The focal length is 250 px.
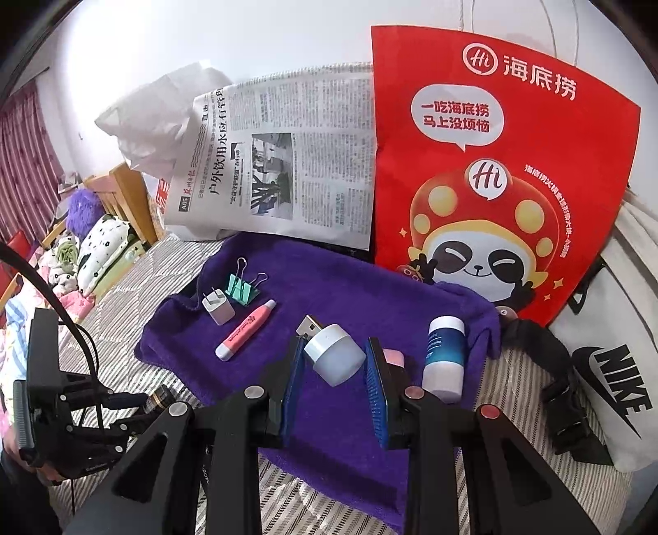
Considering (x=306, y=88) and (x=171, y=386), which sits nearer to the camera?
(x=306, y=88)

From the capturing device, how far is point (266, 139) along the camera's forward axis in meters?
0.248

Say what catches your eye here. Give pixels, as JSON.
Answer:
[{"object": "plain white wall", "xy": [246, 37]}]

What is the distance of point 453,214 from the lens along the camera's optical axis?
0.199 meters

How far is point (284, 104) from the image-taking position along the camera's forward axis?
0.213 m

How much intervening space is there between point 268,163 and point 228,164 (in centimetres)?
6.3

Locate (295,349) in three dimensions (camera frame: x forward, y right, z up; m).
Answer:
(0.101, -0.016, -0.029)

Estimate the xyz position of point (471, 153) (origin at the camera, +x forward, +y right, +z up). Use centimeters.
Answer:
(16.0, 10.8, 9.9)

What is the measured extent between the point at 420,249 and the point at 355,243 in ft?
0.244

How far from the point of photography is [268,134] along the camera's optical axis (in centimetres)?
24.4

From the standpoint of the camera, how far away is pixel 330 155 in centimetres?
22.9

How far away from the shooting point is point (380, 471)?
156 millimetres

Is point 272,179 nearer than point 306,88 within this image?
No

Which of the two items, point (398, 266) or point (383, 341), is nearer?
point (383, 341)

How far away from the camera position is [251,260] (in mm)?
334

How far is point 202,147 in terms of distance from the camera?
0.891ft

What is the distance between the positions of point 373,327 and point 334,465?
0.463ft

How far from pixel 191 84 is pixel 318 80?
0.857ft
